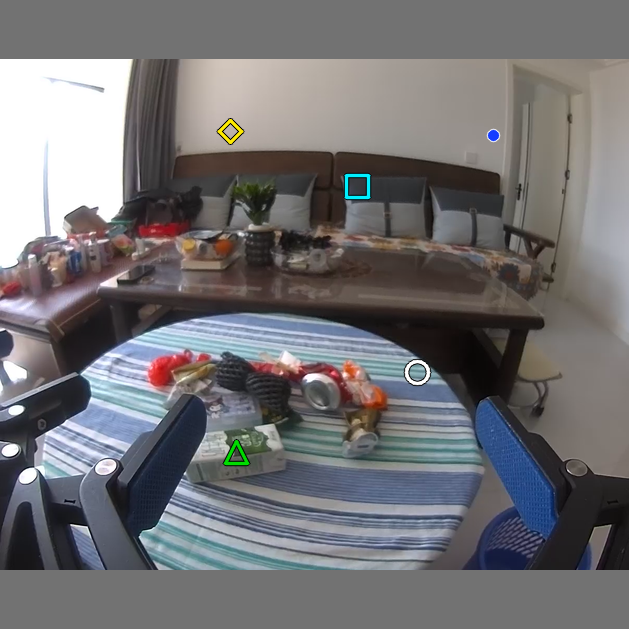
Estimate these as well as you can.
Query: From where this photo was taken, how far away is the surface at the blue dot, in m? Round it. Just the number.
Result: 1.9
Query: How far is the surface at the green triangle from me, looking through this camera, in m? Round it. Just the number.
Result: 0.3
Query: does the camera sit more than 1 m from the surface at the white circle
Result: No.
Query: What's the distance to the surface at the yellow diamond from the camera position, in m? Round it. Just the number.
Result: 2.2
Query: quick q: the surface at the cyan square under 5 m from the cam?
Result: Yes.
